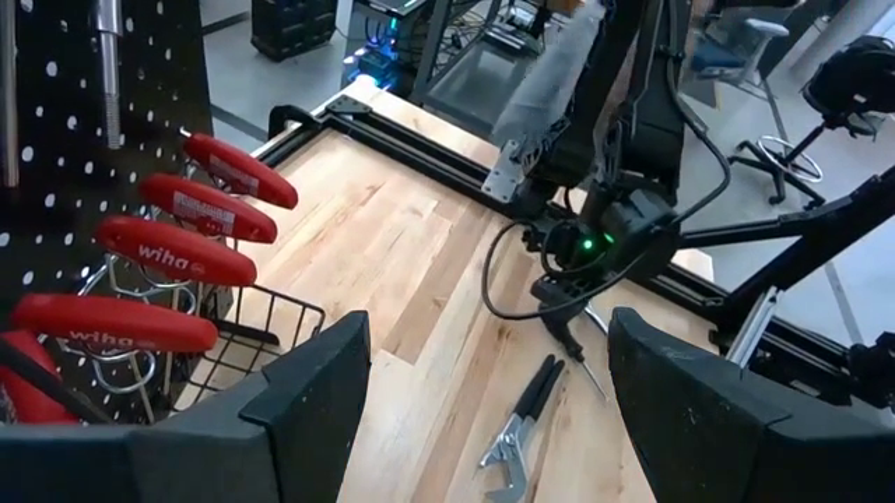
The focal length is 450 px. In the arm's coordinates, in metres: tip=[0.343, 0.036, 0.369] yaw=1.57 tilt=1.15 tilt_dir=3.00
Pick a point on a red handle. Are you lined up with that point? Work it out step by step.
Red handle: pixel (160, 245)
Spot straight below the gripper: below the picture
Gap right in the picture ≈ -0.131 m
Gap up in the picture ≈ 0.098 m
Picture right, in the arm's axes = (cos(yaw), sin(yaw)) = (cos(1.57), sin(1.57)) = (0.001, 1.000)
Picture up, in the arm's axes = (-sin(yaw), cos(yaw)) = (-1.000, 0.001)
Move = gap right × picture right + gap up × picture up = -0.131 × (0.001, 1.000) + 0.098 × (-1.000, 0.001) = (-0.098, -0.131) m
Target = tip + move = (0.343, 0.036) + (-0.098, -0.131) = (0.245, -0.095) m
Length of the move = √((-0.098)² + (-0.131)²) = 0.164 m
Lined up (within 0.02 m)? 0.164 ≥ 0.02, so no
